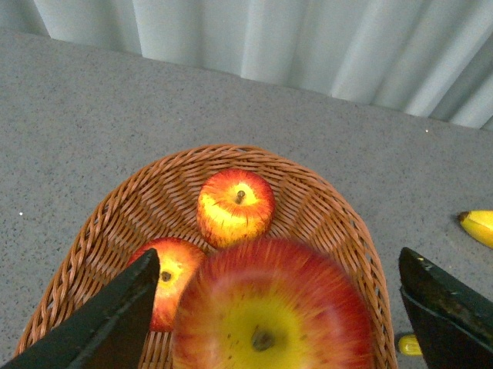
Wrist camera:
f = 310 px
Camera view: the banana near [476, 222] left or right of the gripper?
The banana near [476, 222]? right.
Camera view: the apple basket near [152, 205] left or right of the gripper?
The apple basket? left.
What's the remaining forward stroke to the banana near [476, 222]? A rough figure will do.
The banana near [476, 222] is 19 cm ahead.
How far ahead of the fingertips, in the direction they point, is the apple basket? A rough figure will do.
16 cm more.
